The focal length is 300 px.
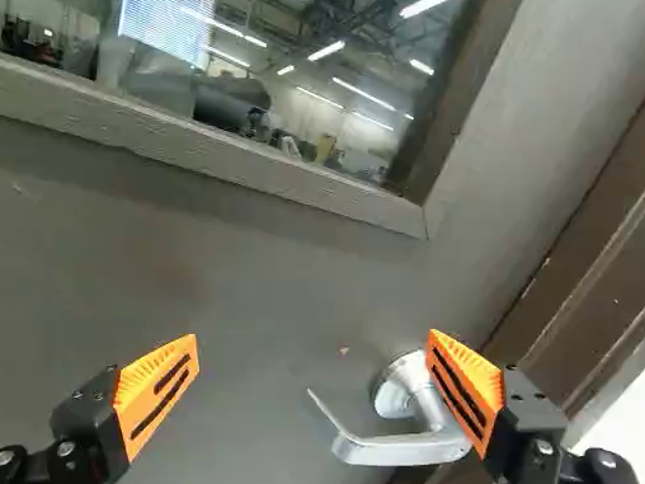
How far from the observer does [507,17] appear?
0.19 meters

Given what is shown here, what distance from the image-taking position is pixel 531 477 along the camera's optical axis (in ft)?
0.30

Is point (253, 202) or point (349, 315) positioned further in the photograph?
point (349, 315)

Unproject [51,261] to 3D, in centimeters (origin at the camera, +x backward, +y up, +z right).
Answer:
(-15.7, -1.0, -14.8)

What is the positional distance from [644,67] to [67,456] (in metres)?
0.41

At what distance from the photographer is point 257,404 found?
0.799ft

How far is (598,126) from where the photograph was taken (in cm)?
24.5

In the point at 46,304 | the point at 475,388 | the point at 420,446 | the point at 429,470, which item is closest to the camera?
the point at 475,388

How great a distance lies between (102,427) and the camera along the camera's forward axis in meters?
0.10

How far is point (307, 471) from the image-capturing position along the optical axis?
304 millimetres

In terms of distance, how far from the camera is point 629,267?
237 mm

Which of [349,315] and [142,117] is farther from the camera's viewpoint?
[349,315]

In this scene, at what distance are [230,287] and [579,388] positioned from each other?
28.6cm

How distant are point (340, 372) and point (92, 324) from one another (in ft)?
0.63

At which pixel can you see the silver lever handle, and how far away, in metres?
(398, 446), 0.212 metres

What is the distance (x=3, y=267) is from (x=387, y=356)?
27.7 cm

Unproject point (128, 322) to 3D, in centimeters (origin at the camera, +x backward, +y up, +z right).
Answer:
(-18.3, -5.1, -12.3)

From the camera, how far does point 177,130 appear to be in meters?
0.15
